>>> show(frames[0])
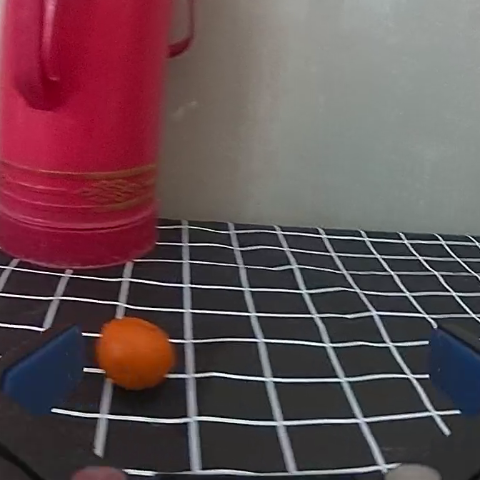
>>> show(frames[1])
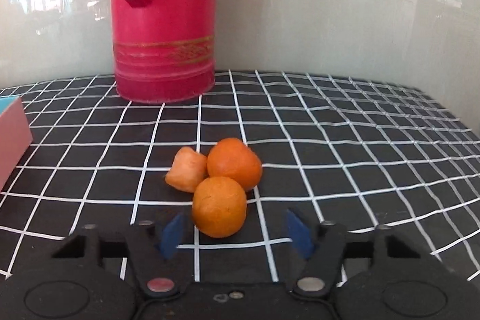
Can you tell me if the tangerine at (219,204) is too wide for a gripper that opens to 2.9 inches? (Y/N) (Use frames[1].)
N
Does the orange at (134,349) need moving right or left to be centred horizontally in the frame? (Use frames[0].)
right
